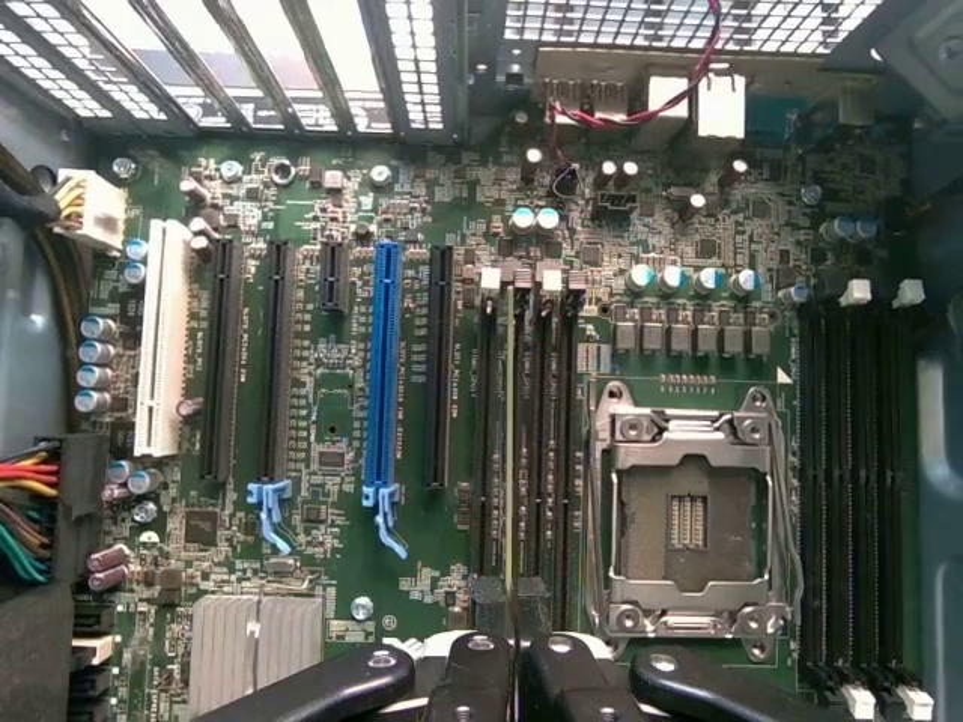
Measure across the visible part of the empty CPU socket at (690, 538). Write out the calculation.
Real span ≈ 8.4 cm
Opposite edges: (689, 635), (693, 410)
Apparent span = sqrt((693 - 689)^2 + (635 - 410)^2) = 225 px
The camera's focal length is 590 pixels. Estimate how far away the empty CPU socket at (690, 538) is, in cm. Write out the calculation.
Distance = focal length * real span / apparent span = 590 * 8.4 / 225 = 22.0 cm
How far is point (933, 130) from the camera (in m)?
0.225
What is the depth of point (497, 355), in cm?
22.6
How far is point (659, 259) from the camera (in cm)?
23.2
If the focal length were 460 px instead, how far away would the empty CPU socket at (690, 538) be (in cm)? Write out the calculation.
Distance = focal length * real span / apparent span = 460 * 8.4 / 225 = 17.2 cm
